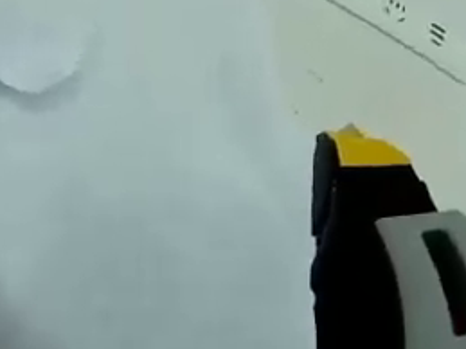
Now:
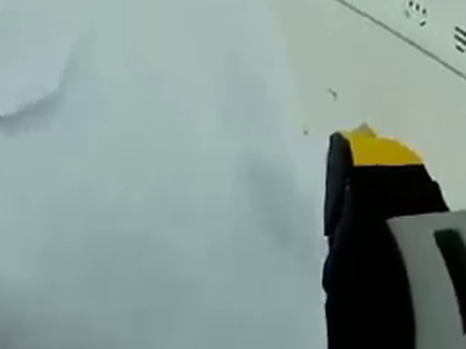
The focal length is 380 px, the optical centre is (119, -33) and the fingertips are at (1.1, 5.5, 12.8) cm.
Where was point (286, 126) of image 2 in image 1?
[277, 121]
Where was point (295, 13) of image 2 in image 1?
[285, 8]
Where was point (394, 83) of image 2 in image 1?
[375, 72]
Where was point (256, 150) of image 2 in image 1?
[249, 146]
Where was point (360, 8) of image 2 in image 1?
[345, 5]
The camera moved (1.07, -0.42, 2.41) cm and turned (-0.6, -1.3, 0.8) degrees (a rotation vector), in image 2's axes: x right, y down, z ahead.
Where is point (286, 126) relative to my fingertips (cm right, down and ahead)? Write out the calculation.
In image 1: (277, 121)
Lens distortion: too large to triangulate
Depth ≈ 15.0 cm
Right of the camera ≈ 7.6 cm
Down from the camera ≈ 7.3 cm
From the fingertips = (right, down, depth) - fingertips = (7.6, 7.3, 15.0) - (1.1, 5.5, 12.8) = (6.5, 1.8, 2.2) cm
Between the fingers? no
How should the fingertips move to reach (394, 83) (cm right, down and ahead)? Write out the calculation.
In image 1: (375, 72)
Lens distortion: too large to triangulate
Depth ≈ 16.1 cm
Right of the camera ≈ 15.1 cm
Down from the camera ≈ 6.4 cm
From the fingertips = (right, down, depth) - fingertips = (15.1, 6.4, 16.1) - (1.1, 5.5, 12.8) = (14.0, 0.9, 3.3) cm
Between the fingers? no
